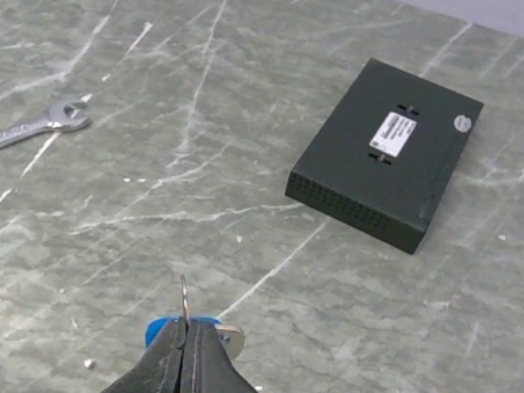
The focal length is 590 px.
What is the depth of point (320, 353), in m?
0.357
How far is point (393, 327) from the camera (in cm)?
37.1
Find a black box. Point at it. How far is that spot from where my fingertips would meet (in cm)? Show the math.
Where the fingertips would meet: pixel (191, 334), depth: about 14.9 cm
Black box: pixel (373, 171), depth: about 41.5 cm
Forward = object depth - fingertip depth = 41.5 - 14.9 = 26.6 cm
Right of the fingertips: about 11.8 cm
Down from the fingertips: about -8.1 cm
Distance = sqrt(forward^2 + right^2 + down^2) = sqrt(26.6^2 + 11.8^2 + (-8.1)^2) = 30.2 cm
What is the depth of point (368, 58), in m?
0.534
